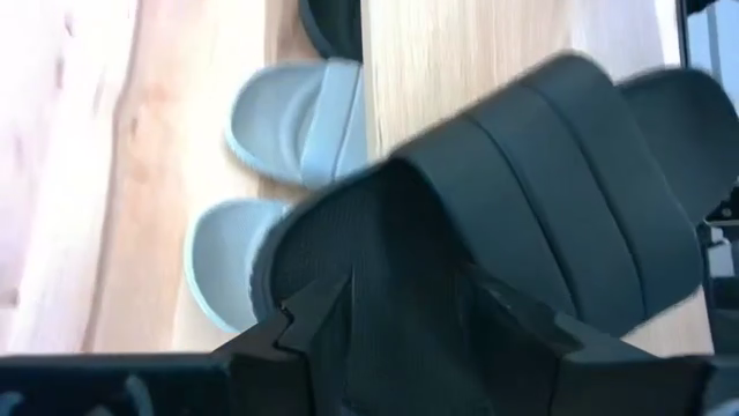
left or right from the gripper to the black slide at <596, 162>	right
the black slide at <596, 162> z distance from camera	4.5 inches
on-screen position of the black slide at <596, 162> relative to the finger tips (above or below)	above
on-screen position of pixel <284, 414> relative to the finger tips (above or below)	below
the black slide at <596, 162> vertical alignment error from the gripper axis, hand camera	up: 1.2 inches
